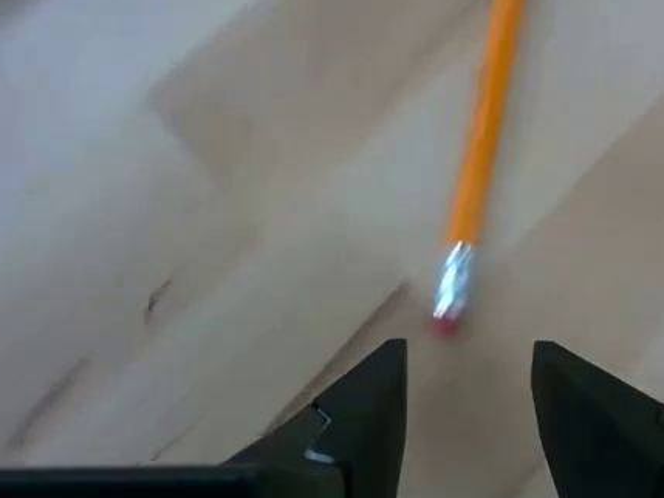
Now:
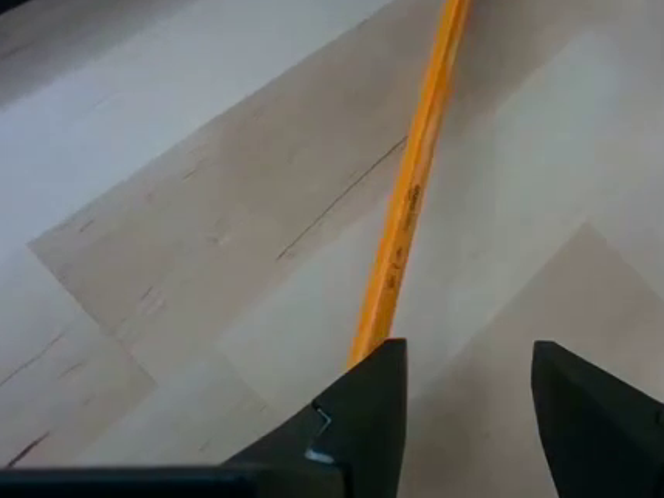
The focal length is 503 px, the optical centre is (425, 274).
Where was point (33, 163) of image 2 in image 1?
[131, 15]
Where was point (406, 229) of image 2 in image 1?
[501, 76]
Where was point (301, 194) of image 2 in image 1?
[392, 42]
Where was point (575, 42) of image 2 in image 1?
out of view
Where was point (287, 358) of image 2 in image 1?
[389, 206]
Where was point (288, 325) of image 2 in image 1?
[388, 175]
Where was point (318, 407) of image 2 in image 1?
on the gripper
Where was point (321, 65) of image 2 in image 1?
out of view
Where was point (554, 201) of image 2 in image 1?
[653, 47]
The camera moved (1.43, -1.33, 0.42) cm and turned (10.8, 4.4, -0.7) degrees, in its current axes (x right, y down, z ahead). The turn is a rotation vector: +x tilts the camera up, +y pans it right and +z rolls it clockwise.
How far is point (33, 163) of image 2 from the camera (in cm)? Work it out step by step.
Match in image 1: (131, 15)
Lens distortion: small
Without the rotation = (131, 15) rotated by (-10.8, -4.4, 0.7) degrees = (105, 113)
Shift in x = 105 - 33 = 72 px
Pixels from centre = 105 - 425 = -320 px
Depth = (focal length * move right - pixels from centre * move ahead) / shift = (503 * 1.43 - (-320) * 0.42) / 72 = (719.29 - (-134.4)) / 72 = 853.69 / 72 = 11.9 cm
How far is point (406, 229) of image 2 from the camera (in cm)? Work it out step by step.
Match in image 1: (501, 76)
Lens distortion: small
Without the rotation = (501, 76) rotated by (-10.8, -4.4, 0.7) degrees = (461, 181)
Shift in x = 461 - 406 = 55 px
Pixels from centre = 461 - 425 = 36 px
Depth = (focal length * move right - pixels from centre * move ahead) / shift = (503 * 1.43 - 36 * 0.42) / 55 = (719.29 - 15.12) / 55 = 704.17 / 55 = 12.8 cm
